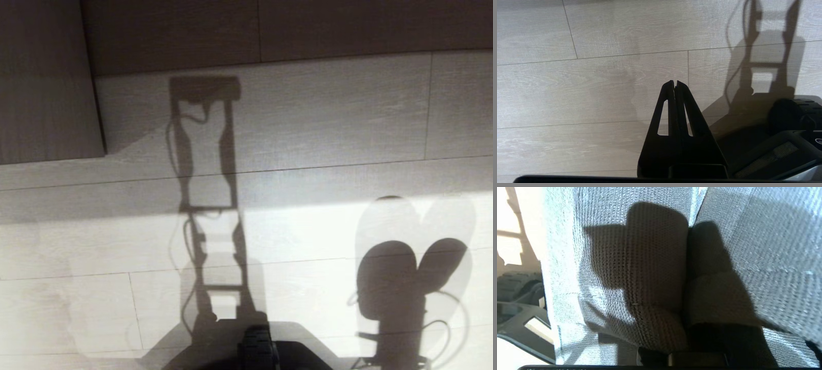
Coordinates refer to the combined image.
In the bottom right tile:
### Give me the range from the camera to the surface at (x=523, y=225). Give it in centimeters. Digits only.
39.7

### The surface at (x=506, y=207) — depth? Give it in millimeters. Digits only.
381

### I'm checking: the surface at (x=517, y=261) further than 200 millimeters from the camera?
yes

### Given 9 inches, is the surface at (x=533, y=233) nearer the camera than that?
no

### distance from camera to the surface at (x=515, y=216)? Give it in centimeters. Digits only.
38.9

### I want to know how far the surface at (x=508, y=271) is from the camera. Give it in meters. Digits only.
0.440

